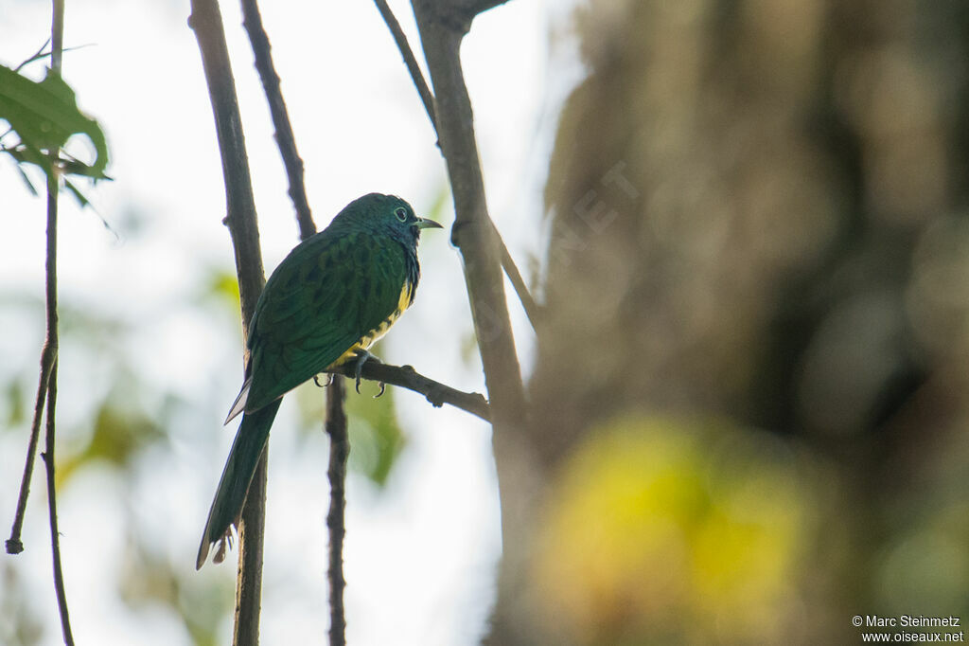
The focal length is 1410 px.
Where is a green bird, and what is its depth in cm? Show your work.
Location: (315, 327)
Edge pixels: (196, 568), (396, 199)
Size in pixels = √((396 - 196)² + (568 - 199)²) = 420 px
True size ≈ 20.7 cm
Distance from the camera = focal length × true size / size in pixels = 1410 × 20.7 / 420 = 69.5 cm
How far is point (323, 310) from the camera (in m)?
0.690
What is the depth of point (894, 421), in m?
0.281
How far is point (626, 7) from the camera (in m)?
0.322
